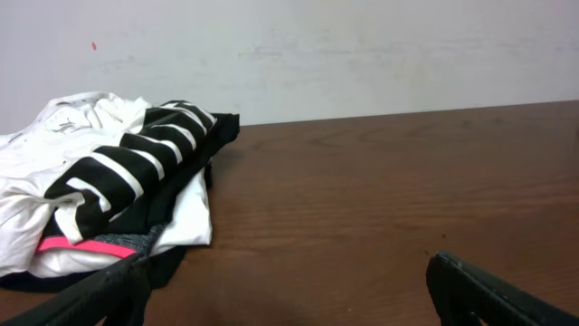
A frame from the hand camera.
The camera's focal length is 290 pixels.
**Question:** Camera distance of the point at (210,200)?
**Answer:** around 40.2 cm

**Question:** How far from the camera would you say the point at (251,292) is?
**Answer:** around 28.0 cm

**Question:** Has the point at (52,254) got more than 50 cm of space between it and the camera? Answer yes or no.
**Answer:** no

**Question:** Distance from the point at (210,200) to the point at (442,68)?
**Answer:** around 57.3 cm

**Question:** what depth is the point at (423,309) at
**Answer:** around 26.4 cm

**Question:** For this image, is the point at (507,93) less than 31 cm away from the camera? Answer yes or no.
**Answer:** no

